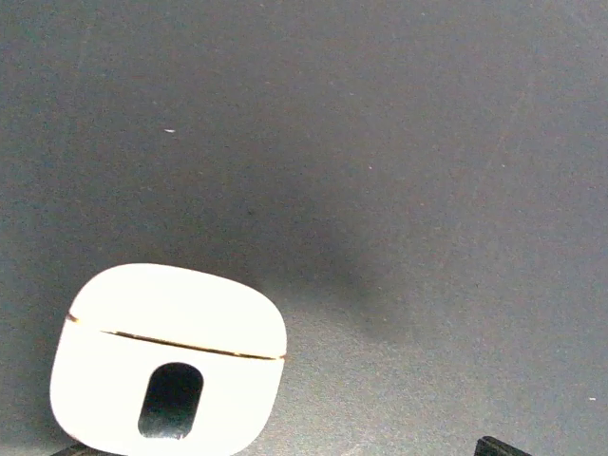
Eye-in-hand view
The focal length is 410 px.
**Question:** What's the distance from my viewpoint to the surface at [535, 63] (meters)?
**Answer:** 0.146 meters

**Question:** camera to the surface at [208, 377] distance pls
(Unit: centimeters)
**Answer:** 9.3 centimeters

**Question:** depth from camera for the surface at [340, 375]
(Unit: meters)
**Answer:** 0.126 meters

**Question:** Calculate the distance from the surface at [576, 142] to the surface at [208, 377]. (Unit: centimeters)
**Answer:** 15.0 centimeters

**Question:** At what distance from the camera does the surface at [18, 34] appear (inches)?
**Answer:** 3.8 inches

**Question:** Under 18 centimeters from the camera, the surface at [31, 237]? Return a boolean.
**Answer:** true

